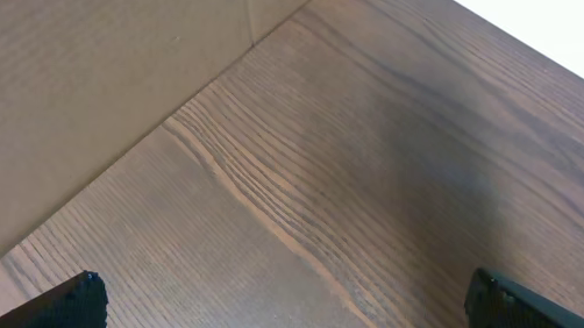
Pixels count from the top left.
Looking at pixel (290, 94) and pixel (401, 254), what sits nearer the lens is pixel (401, 254).
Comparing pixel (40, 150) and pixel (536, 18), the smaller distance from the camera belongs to pixel (40, 150).
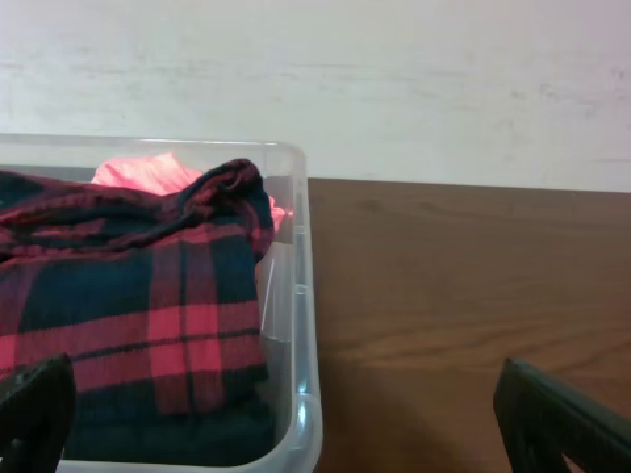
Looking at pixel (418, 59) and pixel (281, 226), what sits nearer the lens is pixel (281, 226).
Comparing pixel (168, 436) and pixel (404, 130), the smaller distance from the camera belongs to pixel (168, 436).
